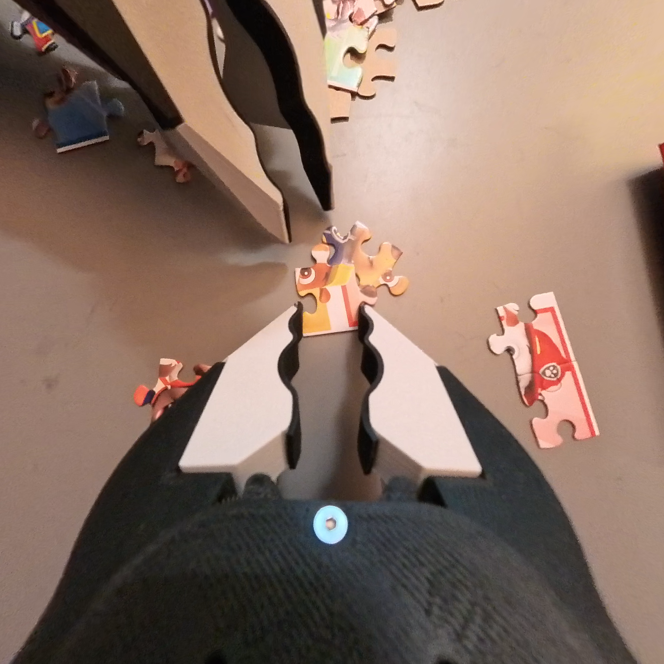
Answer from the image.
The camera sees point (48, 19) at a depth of 73 millimeters.
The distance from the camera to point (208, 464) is 64 millimeters.
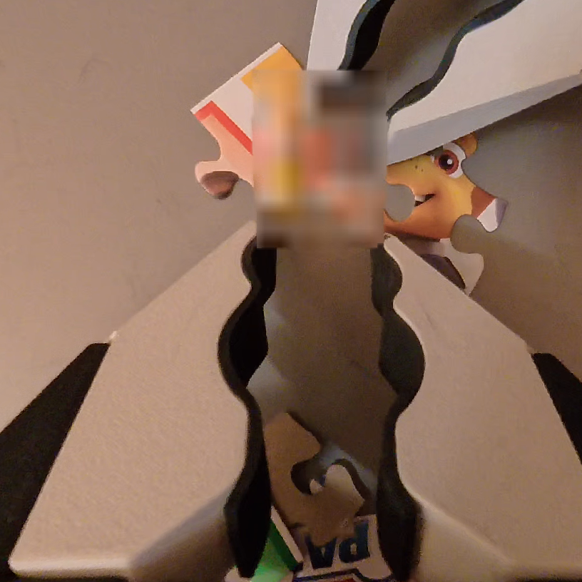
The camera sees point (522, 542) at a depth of 64 millimeters.
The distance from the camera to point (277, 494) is 151 millimeters.
